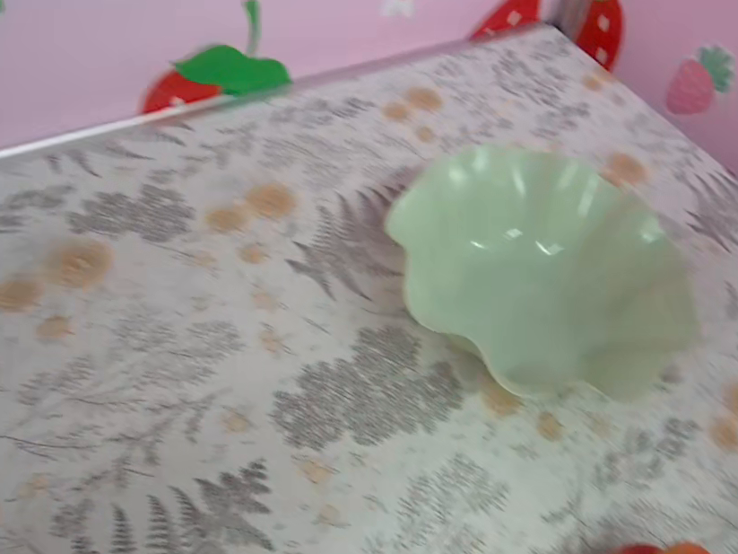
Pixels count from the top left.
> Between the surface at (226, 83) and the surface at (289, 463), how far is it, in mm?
356mm
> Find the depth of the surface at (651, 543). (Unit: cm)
35.7cm
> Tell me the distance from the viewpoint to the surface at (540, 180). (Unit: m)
0.475m
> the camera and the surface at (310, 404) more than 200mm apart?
Yes
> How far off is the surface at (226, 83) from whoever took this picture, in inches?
23.2in
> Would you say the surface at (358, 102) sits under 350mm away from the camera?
No
